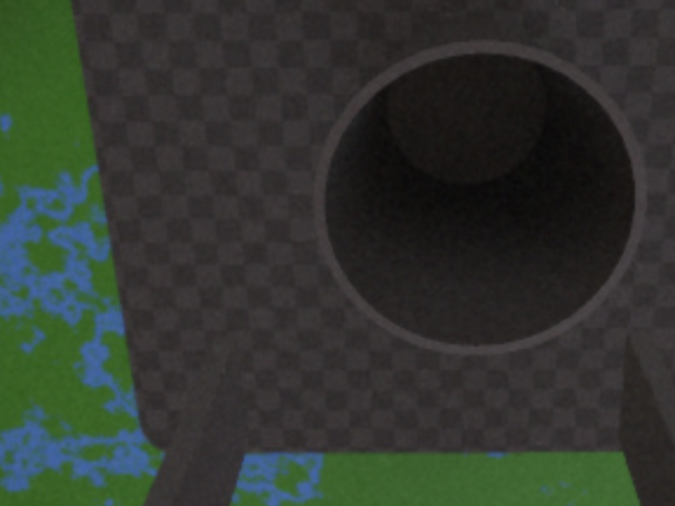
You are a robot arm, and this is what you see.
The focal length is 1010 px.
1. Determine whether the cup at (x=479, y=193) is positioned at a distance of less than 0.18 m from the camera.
no
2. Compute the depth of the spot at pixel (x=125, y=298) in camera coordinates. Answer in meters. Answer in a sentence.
The camera sees the spot at pixel (x=125, y=298) at a depth of 0.406 m.
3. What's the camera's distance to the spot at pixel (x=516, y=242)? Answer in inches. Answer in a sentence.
Seen from the camera, the spot at pixel (x=516, y=242) lies at a depth of 12.9 in.
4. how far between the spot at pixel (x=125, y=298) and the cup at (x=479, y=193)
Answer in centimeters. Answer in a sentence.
Measured point to point, the spot at pixel (x=125, y=298) and the cup at (x=479, y=193) are 14.6 cm apart.
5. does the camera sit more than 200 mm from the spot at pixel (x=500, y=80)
yes
